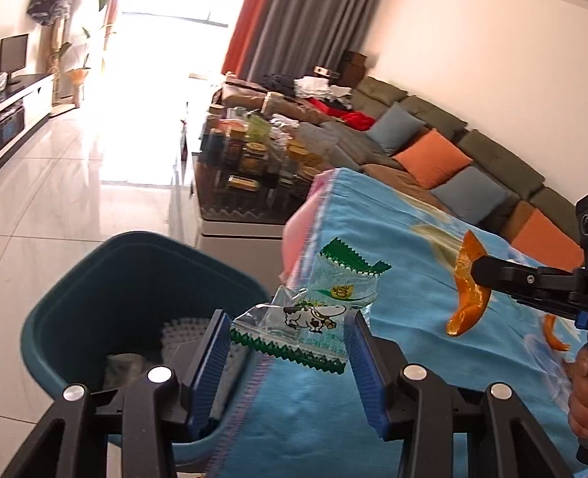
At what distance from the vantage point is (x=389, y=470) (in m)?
0.134

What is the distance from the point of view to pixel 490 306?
12.68 inches

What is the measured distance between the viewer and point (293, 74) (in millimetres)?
3358

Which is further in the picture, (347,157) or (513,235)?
(347,157)

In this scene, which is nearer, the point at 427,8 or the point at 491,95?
the point at 491,95

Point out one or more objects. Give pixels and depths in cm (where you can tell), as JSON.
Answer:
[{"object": "tablecloth", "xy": [406, 295], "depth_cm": 27.8}, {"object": "bin", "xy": [86, 309], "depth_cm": 25.9}, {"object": "floor", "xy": [52, 215], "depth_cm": 115.5}, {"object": "clear wrapper", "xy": [308, 321]}]

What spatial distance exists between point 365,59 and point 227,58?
1.678 m

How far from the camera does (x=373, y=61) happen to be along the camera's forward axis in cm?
309.5

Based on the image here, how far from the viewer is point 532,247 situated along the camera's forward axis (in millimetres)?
1243

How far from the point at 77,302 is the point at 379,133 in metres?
2.408

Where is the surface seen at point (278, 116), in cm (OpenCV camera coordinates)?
(-8.5, -67.8, 158.2)

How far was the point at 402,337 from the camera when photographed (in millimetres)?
227

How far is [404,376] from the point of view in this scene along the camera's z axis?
7.5 cm

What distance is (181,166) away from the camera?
5.623 ft

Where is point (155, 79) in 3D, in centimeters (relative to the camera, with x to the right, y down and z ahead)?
(-168.9, -195.7, 307.4)

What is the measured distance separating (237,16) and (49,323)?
3.625 meters

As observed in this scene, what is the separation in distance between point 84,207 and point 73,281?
4.496ft

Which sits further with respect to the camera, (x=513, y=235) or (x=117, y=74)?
(x=117, y=74)
